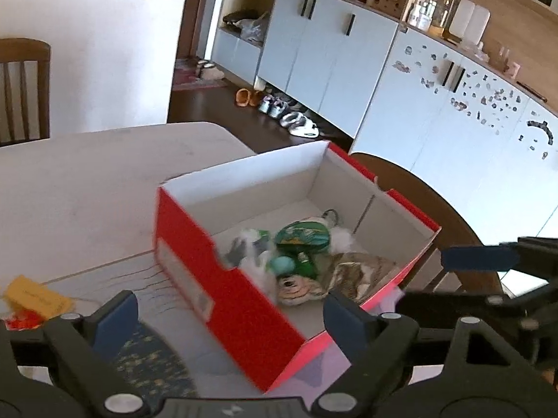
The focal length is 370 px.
the small cartoon-face plush at (296, 288) z-depth (millimeters)	388
the yellow card at (38, 298) z-depth (millimeters)	311
gripper opening for the small cartoon-face plush at (296, 288) (millimeters)	34
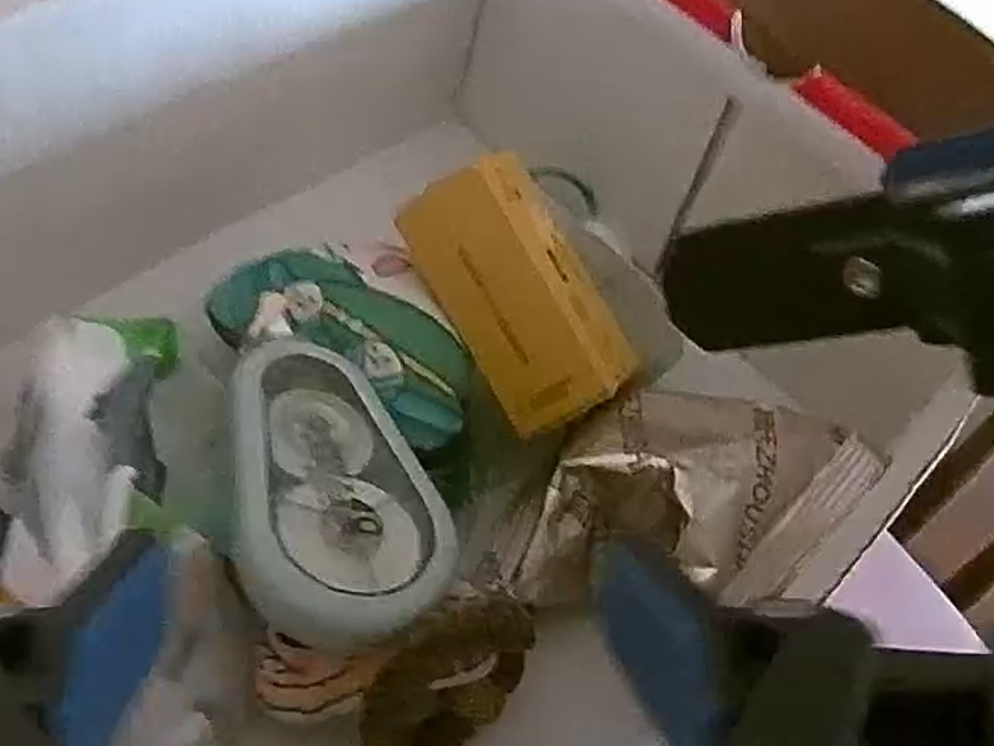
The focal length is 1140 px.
the green pouch at (357, 319) z-depth (millimeters)	298
the yellow carton at (518, 296) z-depth (millimeters)	294
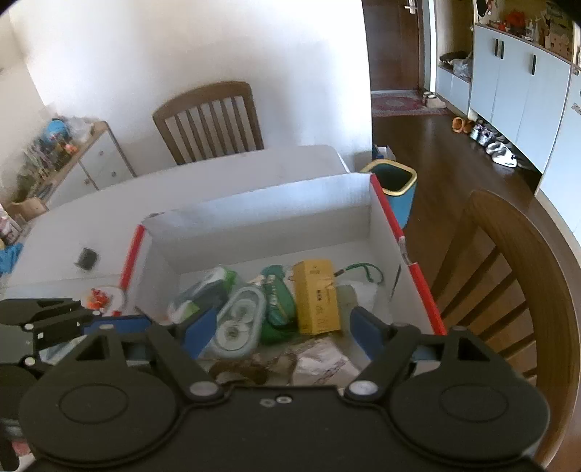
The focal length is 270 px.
the yellow carton at (316, 298) z-depth (millimeters)	247
the oval case at (238, 323) z-depth (millimeters)	260
